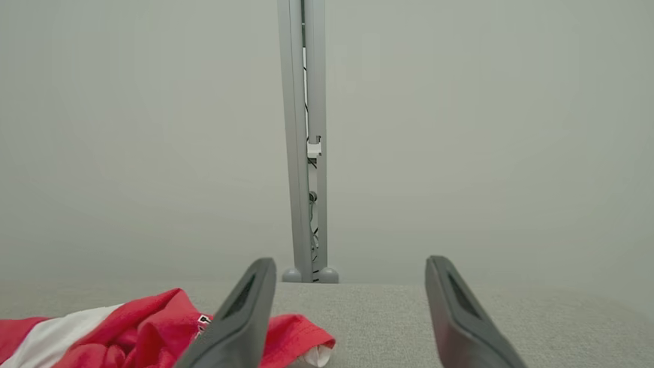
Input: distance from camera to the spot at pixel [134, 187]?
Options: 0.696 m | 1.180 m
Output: 0.696 m
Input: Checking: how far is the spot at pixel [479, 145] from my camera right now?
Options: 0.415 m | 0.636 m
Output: 0.636 m
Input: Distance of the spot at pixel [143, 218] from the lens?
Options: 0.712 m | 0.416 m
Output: 0.712 m
